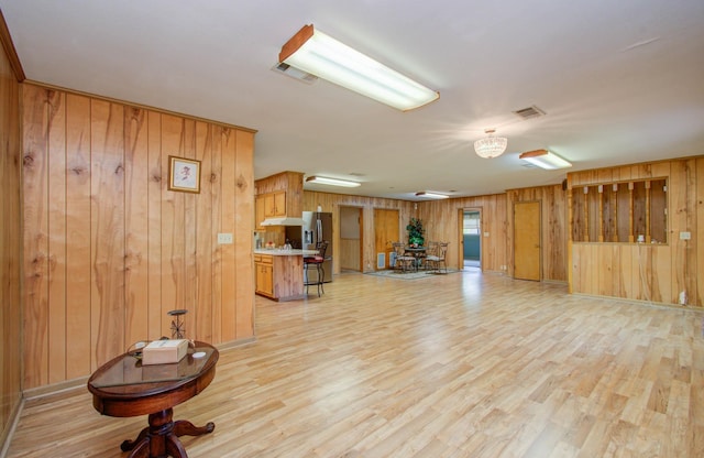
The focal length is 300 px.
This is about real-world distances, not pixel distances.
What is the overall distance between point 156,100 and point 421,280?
22.9 ft

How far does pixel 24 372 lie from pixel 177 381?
190cm

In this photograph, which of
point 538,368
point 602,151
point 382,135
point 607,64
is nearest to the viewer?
point 607,64

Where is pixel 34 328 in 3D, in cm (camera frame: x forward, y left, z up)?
(244, 254, -80)

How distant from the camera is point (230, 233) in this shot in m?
3.50

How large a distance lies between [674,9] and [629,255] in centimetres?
545

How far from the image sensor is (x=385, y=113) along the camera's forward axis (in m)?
3.18

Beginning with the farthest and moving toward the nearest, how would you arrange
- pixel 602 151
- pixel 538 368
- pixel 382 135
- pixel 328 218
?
pixel 328 218 > pixel 602 151 > pixel 382 135 > pixel 538 368

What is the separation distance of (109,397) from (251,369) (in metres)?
1.59

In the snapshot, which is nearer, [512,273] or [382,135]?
[382,135]

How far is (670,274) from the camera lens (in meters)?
5.21

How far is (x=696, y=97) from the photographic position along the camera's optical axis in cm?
279

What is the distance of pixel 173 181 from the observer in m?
3.12

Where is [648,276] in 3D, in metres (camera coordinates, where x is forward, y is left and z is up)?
(5.42, -5.27, -0.85)

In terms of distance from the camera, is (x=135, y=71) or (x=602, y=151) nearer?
(x=135, y=71)

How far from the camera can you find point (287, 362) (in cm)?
303

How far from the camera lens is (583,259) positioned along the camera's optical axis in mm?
6180

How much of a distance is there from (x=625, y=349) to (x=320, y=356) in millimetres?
3326

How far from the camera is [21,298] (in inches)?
92.8

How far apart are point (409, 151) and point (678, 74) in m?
2.83

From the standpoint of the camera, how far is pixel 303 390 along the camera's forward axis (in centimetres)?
250

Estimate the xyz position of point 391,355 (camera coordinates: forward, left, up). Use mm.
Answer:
(3201, -410, -1323)

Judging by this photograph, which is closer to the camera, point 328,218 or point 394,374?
point 394,374
